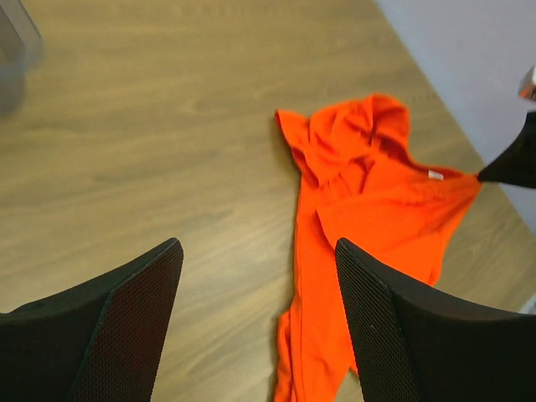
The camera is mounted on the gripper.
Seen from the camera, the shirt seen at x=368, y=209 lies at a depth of 47.1 centimeters.
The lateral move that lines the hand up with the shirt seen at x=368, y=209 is 14.8 centimeters to the right.
